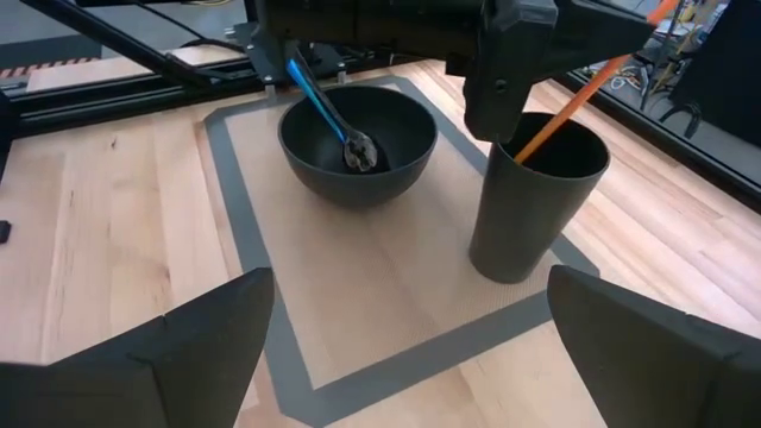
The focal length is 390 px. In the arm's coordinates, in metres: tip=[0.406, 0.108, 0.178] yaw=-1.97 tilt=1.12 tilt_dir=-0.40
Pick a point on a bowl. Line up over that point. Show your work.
Bowl: pixel (362, 187)
Spot straight below the gripper: below the picture
Gap right in the picture ≈ -0.024 m
Gap up in the picture ≈ 0.180 m
Picture right, in the arm's axes = (cos(yaw), sin(yaw)) = (cos(-1.97), sin(-1.97)) = (-0.389, -0.921)
Picture up, in the arm's axes = (-sin(yaw), cos(yaw)) = (0.921, -0.389)
Move = gap right × picture right + gap up × picture up = -0.024 × (-0.389, -0.921) + 0.180 × (0.921, -0.389) = (0.175, -0.048) m
Goal = tip + move = (0.406, 0.108) + (0.175, -0.048) = (0.581, 0.060) m
Distance to move = √(0.175² + (-0.048)²) = 0.181 m
Lined up to begin with (within 0.02 m)? 0.181 ≥ 0.02, so no
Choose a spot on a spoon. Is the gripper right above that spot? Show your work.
Spoon: pixel (321, 109)
Spot straight below the gripper: below the picture
Gap right in the picture ≈ -0.069 m
Gap up in the picture ≈ 0.289 m
Picture right, in the arm's axes = (cos(yaw), sin(yaw)) = (cos(-1.97), sin(-1.97)) = (-0.389, -0.921)
Picture up, in the arm's axes = (-sin(yaw), cos(yaw)) = (0.921, -0.389)
Move = gap right × picture right + gap up × picture up = -0.069 × (-0.389, -0.921) + 0.289 × (0.921, -0.389) = (0.293, -0.049) m
Goal = tip + move = (0.406, 0.108) + (0.293, -0.049) = (0.699, 0.059) m
Distance to move = √(0.293² + (-0.049)²) = 0.297 m
Lined up (within 0.02 m)? 0.297 ≥ 0.02, so no
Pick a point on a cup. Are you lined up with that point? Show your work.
Cup: pixel (532, 195)
Spot straight below the gripper: below the picture
Gap right in the picture ≈ 0.091 m
Gap up in the picture ≈ 0.124 m
Picture right, in the arm's axes = (cos(yaw), sin(yaw)) = (cos(-1.97), sin(-1.97)) = (-0.389, -0.921)
Picture up, in the arm's axes = (-sin(yaw), cos(yaw)) = (0.921, -0.389)
Move = gap right × picture right + gap up × picture up = 0.091 × (-0.389, -0.921) + 0.124 × (0.921, -0.389) = (0.079, -0.132) m
Goal = tip + move = (0.406, 0.108) + (0.079, -0.132) = (0.485, -0.024) m
Distance to move = √(0.079² + (-0.132)²) = 0.154 m
Lined up (within 0.02 m)? 0.154 ≥ 0.02, so no
